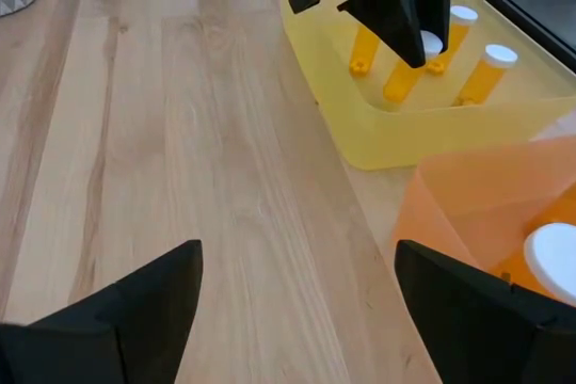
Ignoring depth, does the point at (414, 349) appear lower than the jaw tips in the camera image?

Yes.

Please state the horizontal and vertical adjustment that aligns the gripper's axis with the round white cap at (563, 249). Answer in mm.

Right by 138 mm; down by 30 mm.

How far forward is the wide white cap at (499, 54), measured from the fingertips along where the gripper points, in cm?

~21.2 cm.

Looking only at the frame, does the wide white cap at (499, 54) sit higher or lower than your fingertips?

Higher.

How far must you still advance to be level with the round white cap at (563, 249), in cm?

~5.5 cm.

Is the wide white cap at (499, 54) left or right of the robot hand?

Right.

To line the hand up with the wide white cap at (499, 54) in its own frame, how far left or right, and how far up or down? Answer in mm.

Right by 184 mm; up by 64 mm.

